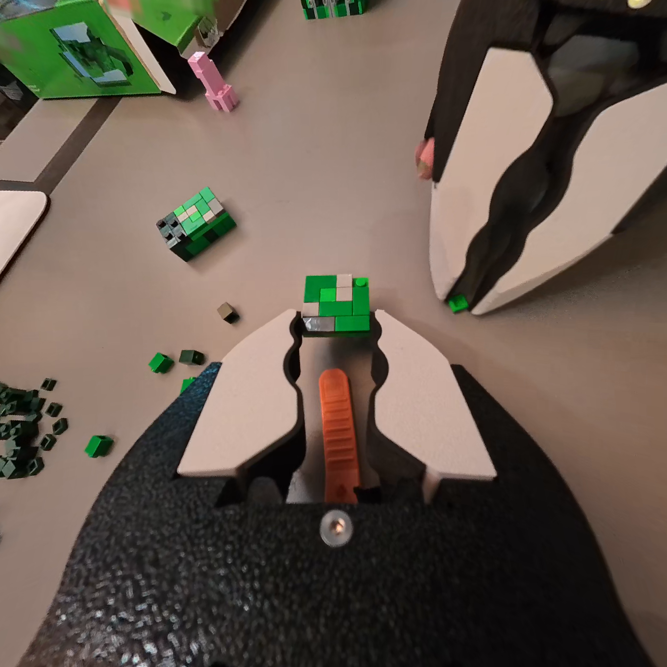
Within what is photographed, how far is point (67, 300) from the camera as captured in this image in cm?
23.2

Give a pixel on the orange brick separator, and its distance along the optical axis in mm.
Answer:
[337,433], 135 mm

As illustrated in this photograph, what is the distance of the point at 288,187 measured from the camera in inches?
8.35

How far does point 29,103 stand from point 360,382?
3.336 metres

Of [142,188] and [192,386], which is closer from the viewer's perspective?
[192,386]

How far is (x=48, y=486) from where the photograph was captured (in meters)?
0.173

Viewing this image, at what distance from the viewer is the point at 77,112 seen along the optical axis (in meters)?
0.358

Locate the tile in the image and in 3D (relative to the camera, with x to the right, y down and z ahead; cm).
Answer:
[457, 302], at (6.5, -1.6, 14.6)

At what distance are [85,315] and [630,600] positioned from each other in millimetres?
340

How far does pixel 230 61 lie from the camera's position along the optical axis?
301 mm

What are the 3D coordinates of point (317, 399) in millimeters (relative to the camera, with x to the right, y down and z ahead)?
(-8, 35, 150)

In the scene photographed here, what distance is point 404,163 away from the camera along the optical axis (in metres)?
0.191

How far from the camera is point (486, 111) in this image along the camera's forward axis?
0.099 m

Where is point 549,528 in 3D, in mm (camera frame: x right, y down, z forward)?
(41, 37, 53)

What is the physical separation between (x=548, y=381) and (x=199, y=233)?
226 mm

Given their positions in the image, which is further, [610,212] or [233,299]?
[233,299]

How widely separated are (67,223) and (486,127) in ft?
1.184

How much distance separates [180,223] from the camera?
0.204 meters

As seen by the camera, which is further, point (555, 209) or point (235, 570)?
point (555, 209)
